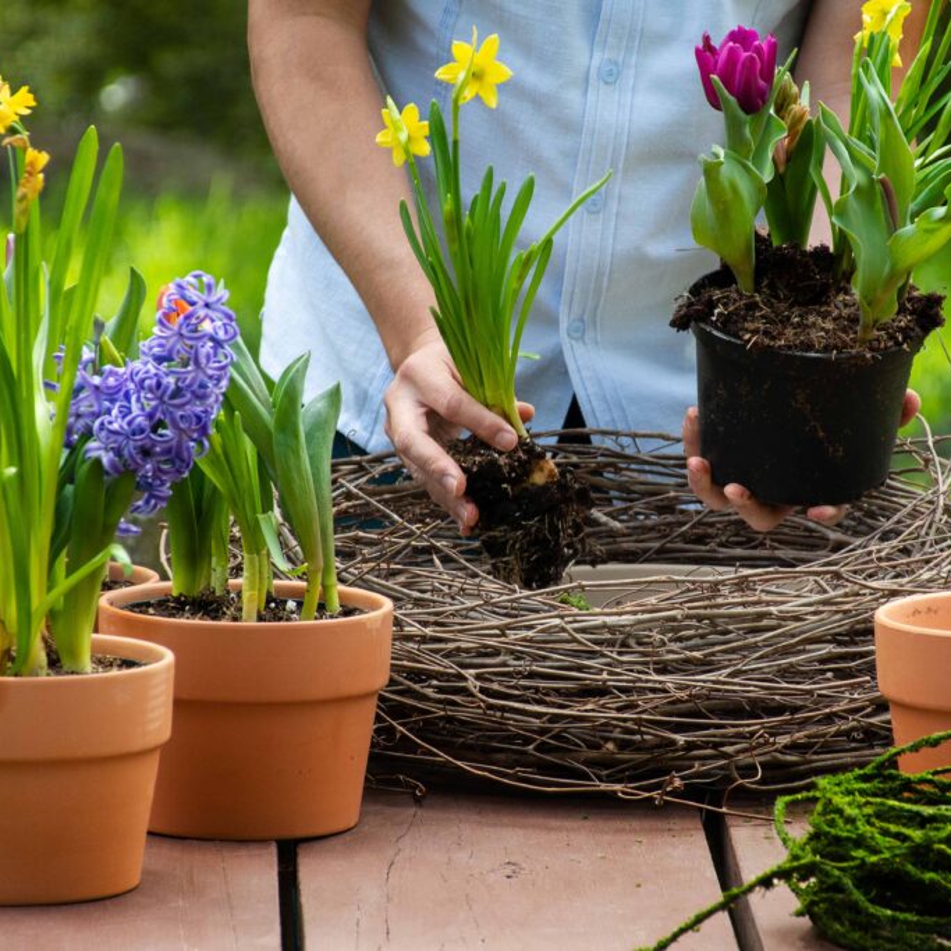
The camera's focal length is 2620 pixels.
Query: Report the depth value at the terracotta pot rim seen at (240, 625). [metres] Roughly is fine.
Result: It's 1.2 meters away.
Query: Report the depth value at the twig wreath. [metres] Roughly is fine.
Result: It's 1.3 meters away.
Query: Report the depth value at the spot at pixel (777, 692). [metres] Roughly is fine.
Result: It's 1.3 meters away.
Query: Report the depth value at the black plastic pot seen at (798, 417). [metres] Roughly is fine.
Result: It's 1.4 meters away.
